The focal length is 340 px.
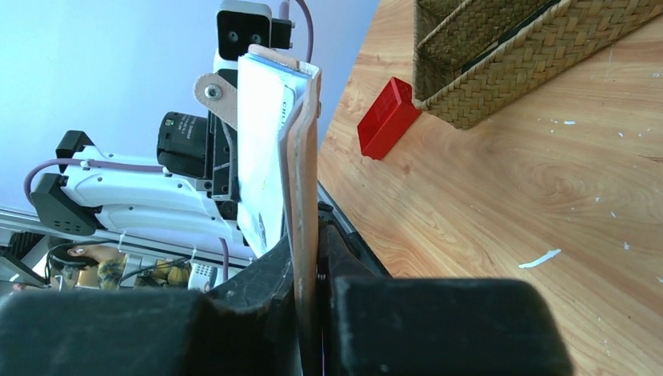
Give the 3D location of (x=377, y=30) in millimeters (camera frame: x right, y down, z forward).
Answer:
(89, -303, 654)

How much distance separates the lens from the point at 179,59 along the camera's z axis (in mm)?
676

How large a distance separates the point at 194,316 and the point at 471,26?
1.251ft

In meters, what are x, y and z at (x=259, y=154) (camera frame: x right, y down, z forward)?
(-0.035, -0.016, 0.166)

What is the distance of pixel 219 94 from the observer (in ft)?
0.786

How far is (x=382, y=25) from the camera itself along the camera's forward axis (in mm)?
640

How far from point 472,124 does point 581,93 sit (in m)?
0.100

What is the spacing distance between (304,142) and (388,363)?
63 mm

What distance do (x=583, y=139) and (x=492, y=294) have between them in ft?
0.898

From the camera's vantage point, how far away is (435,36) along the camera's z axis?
35.5 cm

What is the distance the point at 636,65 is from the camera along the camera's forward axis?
0.229 m

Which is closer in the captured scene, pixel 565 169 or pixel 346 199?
pixel 565 169

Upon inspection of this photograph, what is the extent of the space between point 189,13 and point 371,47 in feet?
1.173

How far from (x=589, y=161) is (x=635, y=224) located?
0.053 meters

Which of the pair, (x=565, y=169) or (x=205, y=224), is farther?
(x=205, y=224)

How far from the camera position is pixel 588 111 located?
0.249 m

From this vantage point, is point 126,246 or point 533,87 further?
point 126,246

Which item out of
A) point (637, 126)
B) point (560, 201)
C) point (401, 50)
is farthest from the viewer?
point (401, 50)

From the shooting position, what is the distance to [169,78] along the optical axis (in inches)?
26.88

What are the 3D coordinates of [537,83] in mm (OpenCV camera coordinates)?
(172, -87, 285)

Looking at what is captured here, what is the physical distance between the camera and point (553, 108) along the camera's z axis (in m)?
0.275

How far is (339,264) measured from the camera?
0.095m

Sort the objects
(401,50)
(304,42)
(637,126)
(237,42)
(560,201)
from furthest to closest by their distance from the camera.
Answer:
(304,42) > (401,50) > (237,42) > (560,201) > (637,126)
